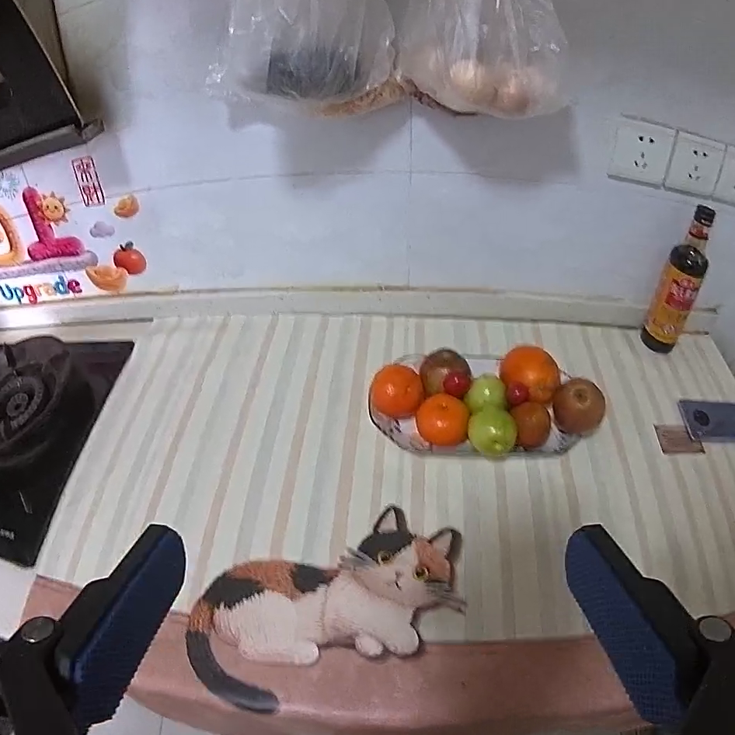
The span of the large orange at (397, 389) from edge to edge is 0.061m.
